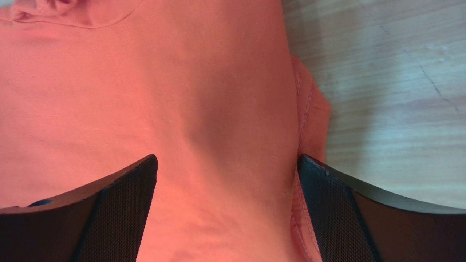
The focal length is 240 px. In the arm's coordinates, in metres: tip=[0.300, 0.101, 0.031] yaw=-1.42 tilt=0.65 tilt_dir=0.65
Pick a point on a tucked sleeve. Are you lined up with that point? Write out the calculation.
Tucked sleeve: at (312, 108)
Going straight down, the gripper lands at: (235, 150)
Error right in the image ≈ 0.047 m
Error up in the image ≈ 0.031 m
Image right, in the arm's axes = (cos(yaw), sin(yaw)) = (cos(-1.42), sin(-1.42)) = (0.150, -0.989)
Image up, in the arm's axes = (-sin(yaw), cos(yaw)) = (0.989, 0.150)
Move = error right × image right + error up × image up = 0.047 × (0.150, -0.989) + 0.031 × (0.989, 0.150) = (0.038, -0.042) m
New position = tip + move = (0.300, 0.101) + (0.038, -0.042) = (0.338, 0.059) m
Length of the move = √(0.038² + (-0.042)²) = 0.057 m
Lined up (within 0.02 m)? 0.057 ≥ 0.02, so no
